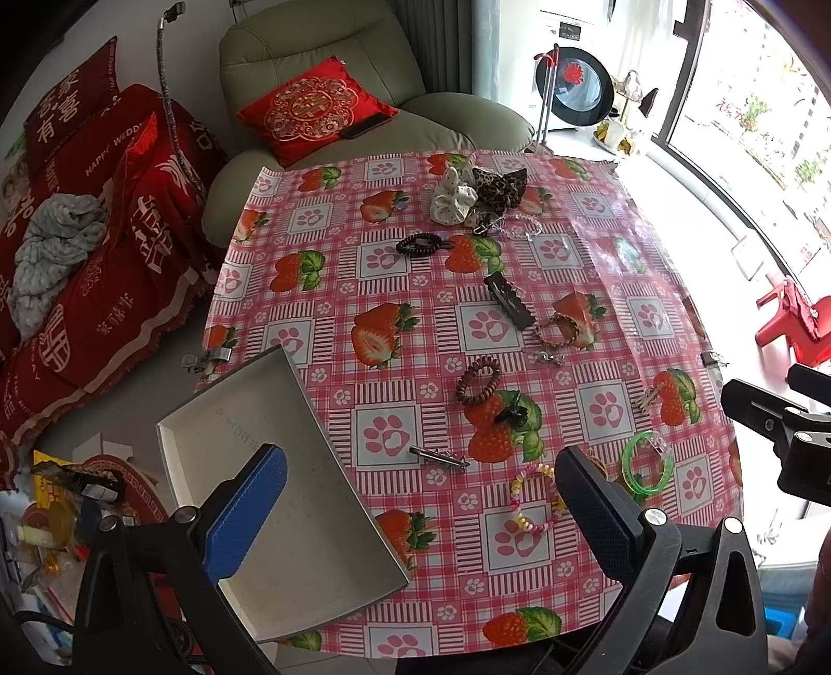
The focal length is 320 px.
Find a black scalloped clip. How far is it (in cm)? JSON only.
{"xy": [497, 284], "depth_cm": 38.9}
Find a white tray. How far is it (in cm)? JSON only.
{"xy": [318, 561], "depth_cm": 26.9}
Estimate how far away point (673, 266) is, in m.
0.414
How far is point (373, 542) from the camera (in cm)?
27.8
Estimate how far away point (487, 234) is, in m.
0.448
